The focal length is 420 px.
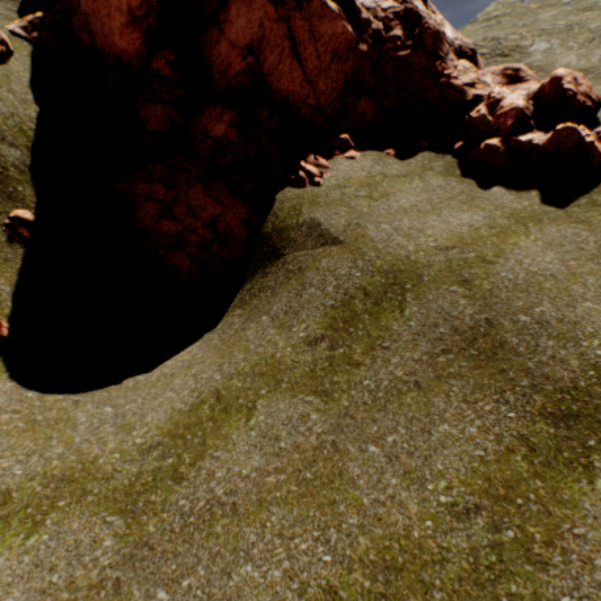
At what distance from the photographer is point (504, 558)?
14.8ft

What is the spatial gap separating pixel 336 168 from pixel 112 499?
8401 mm

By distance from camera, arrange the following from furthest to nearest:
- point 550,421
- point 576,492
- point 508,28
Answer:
point 508,28 → point 550,421 → point 576,492

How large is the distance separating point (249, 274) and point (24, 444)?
16.2ft

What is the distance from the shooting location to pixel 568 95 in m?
9.19

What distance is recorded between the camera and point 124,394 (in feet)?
24.4

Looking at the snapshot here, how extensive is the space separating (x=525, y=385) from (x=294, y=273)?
4.41 m

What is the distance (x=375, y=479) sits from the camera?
531 centimetres

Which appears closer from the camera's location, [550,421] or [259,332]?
[550,421]

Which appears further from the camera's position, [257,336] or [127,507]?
[257,336]

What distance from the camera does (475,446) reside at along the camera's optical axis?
211 inches

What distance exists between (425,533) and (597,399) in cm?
288

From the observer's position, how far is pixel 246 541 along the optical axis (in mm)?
4964

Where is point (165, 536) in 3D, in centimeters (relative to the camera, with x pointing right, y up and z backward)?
(-167, -294, -522)

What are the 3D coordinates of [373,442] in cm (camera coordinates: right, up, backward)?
(100, -194, -566)

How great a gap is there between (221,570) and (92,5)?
41.7 feet

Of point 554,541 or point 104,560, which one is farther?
point 104,560

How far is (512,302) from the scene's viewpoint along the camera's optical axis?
647 centimetres

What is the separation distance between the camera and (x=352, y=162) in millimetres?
10841

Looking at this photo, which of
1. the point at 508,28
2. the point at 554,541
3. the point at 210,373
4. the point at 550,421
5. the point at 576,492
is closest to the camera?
the point at 554,541

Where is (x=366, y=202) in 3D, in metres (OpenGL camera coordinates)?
(1.48, 2.16, -9.31)

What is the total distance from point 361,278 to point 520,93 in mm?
7515

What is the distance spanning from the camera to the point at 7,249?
8581 millimetres
